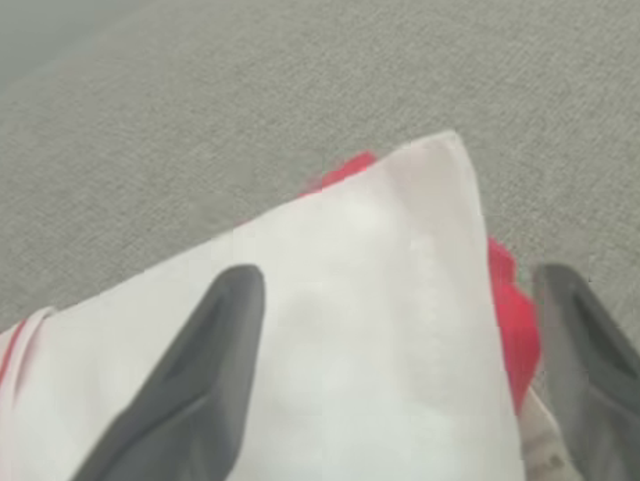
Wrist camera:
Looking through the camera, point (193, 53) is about 11.3 inches away.
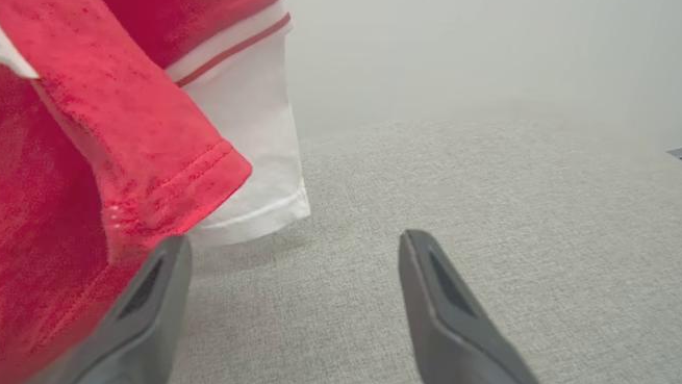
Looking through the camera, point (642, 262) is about 11.3 inches away.
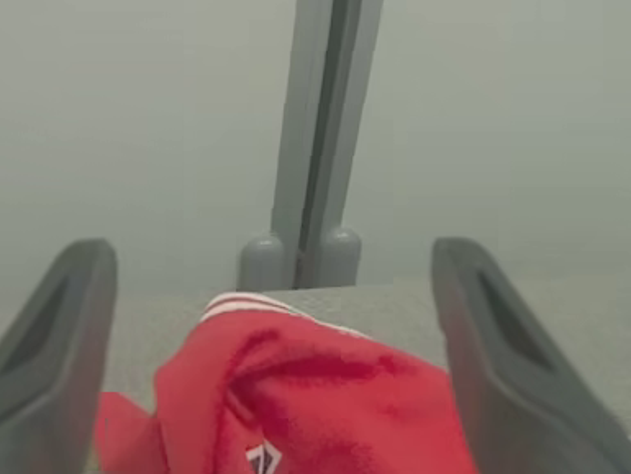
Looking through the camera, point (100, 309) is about 3.8 inches away.
